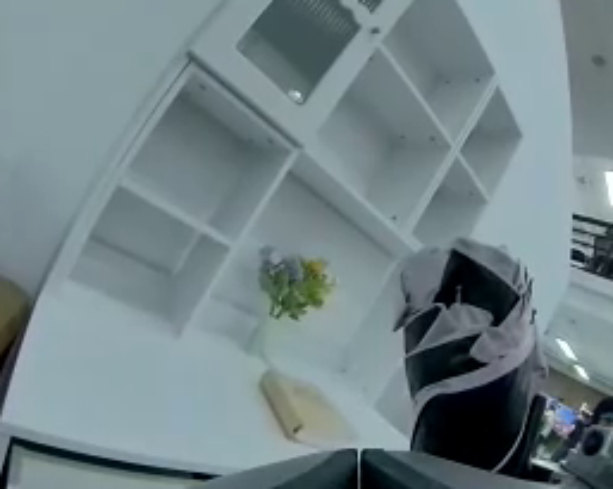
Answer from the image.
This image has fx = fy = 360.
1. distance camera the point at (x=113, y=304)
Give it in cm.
I'd say 78.1 cm.
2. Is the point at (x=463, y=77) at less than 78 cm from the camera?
No.
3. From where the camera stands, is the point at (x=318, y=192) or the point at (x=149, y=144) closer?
Looks like the point at (x=149, y=144).
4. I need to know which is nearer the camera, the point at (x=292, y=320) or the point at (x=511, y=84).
The point at (x=292, y=320) sits closer.
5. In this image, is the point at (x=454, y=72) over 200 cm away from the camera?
No.
